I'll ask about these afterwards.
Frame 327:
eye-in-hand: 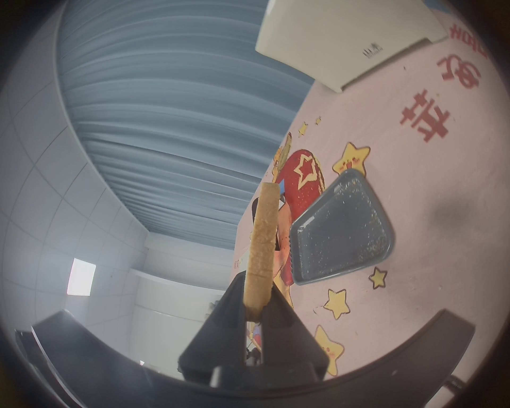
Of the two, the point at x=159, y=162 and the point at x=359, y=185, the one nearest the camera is the point at x=359, y=185.
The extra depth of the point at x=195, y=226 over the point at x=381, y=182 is 244 cm.
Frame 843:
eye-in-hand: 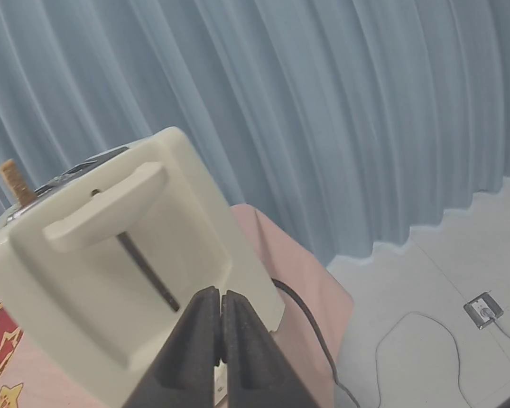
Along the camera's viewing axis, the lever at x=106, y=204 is 9 cm out.
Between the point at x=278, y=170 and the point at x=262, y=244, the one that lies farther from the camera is the point at x=278, y=170.
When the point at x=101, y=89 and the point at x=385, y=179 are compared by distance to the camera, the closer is the point at x=101, y=89.
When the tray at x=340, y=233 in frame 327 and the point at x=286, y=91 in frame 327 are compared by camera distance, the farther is the point at x=286, y=91 in frame 327.
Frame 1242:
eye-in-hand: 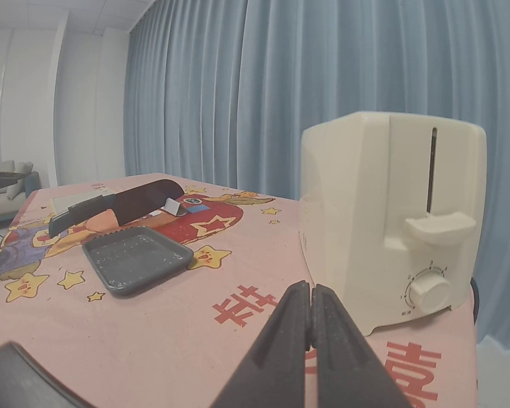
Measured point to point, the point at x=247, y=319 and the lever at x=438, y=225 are 17 cm apart.
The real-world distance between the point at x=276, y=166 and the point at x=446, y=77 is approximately 92 cm.
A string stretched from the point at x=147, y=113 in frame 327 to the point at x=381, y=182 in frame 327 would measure 132 cm.
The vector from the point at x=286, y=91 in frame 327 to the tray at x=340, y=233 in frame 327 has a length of 86 cm.
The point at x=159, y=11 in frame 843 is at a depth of 57 cm.
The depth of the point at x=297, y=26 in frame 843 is 65 cm.
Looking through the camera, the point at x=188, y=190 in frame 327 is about 159 cm away.
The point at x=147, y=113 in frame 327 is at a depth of 76 cm.
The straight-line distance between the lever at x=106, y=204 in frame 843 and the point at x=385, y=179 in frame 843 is 106 cm.
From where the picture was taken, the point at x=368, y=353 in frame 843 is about 79 cm away.
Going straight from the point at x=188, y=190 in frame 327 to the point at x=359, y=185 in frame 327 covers 174 cm.
